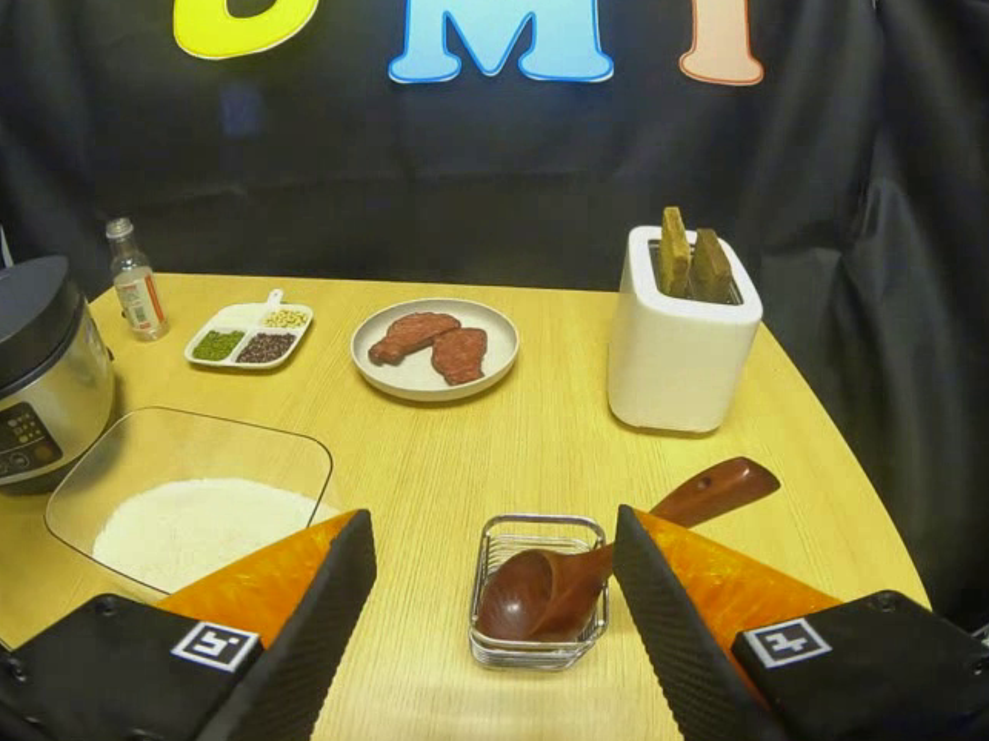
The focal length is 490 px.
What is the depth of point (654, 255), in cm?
50.1
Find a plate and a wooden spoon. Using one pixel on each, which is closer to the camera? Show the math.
Plate: at (502, 345), depth ≈ 59.6 cm
Wooden spoon: at (551, 591), depth ≈ 22.4 cm
Comparison: 22.4 < 59.6
Closer: wooden spoon
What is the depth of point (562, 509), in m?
0.381
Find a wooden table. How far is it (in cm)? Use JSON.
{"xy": [489, 445], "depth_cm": 45.8}
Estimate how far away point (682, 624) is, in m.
0.079
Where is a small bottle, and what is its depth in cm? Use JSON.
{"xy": [134, 280], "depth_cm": 54.9}
